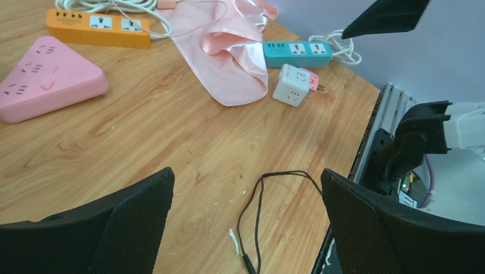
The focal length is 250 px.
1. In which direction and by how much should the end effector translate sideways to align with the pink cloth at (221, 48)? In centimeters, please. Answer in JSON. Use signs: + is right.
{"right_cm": -5.9}
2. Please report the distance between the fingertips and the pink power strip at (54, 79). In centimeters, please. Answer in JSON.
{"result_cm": 33.6}
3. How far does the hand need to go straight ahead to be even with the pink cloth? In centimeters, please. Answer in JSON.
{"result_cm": 38.7}
